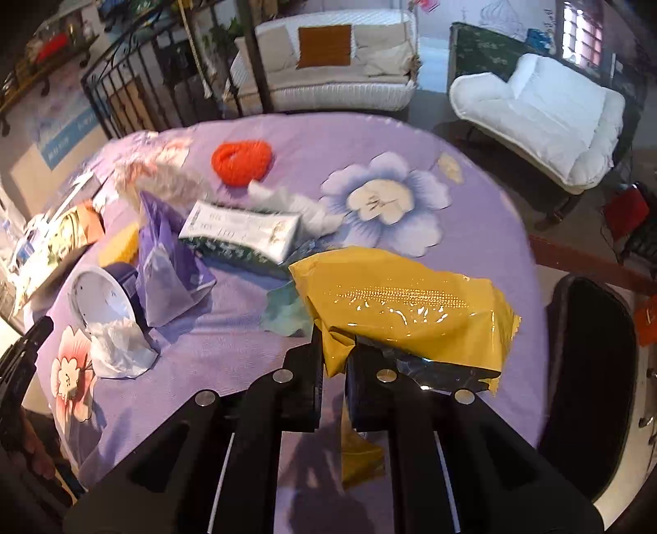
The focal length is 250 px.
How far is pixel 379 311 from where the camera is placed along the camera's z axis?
0.341 ft

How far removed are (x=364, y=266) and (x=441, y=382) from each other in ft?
0.23

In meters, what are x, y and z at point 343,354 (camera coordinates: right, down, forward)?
(0.005, 0.036, 0.098)

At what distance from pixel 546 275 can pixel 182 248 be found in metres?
1.29

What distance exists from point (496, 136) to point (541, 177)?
1.781 ft

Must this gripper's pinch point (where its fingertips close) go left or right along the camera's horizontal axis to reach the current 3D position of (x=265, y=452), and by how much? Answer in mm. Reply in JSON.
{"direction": "left", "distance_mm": 17}

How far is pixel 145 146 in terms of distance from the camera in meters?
0.50

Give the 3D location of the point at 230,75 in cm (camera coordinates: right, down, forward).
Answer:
(-35.8, -66.3, 64.9)

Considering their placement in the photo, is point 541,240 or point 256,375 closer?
point 256,375

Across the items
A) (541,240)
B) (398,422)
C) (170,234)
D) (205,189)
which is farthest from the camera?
(541,240)

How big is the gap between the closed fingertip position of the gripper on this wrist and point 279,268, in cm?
8.8

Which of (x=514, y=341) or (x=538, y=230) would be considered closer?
(x=514, y=341)

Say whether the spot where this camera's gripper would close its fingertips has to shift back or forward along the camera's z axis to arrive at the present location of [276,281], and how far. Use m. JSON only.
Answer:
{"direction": "forward", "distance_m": 0.093}

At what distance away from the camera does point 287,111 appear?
4.002ft

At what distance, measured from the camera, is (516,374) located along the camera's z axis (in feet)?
0.46

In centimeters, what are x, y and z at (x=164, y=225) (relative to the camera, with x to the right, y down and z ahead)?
(-15.8, -3.7, 19.7)

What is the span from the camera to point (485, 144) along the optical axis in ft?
3.69

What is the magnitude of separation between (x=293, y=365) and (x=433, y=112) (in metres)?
1.94

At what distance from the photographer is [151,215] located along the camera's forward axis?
8.11 inches

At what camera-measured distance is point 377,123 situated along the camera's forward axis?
0.33m

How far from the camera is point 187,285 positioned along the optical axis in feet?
0.66

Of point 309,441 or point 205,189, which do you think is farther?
point 205,189

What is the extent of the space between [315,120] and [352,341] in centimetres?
35.6

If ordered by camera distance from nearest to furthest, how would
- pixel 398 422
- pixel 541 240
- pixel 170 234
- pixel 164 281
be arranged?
pixel 398 422
pixel 164 281
pixel 170 234
pixel 541 240

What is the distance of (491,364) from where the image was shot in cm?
9.5

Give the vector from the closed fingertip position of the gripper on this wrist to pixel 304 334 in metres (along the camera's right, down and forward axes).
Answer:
(-0.024, 0.020, 0.068)

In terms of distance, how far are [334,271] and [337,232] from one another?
5.03 inches
